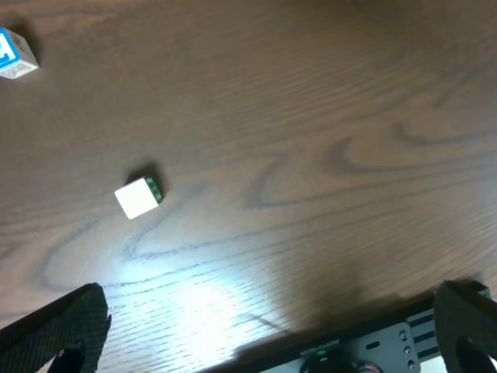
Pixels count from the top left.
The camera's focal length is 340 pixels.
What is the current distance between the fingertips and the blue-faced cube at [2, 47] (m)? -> roughly 0.331 metres
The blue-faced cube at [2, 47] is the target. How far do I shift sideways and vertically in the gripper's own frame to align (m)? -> left by 0.226 metres, then up by 0.060 metres
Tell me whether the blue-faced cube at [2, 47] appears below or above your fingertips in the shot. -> above
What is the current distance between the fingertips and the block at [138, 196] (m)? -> roughly 0.248 metres
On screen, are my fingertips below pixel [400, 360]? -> no
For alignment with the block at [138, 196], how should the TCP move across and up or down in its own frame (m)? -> left by 0.119 metres, then down by 0.068 metres
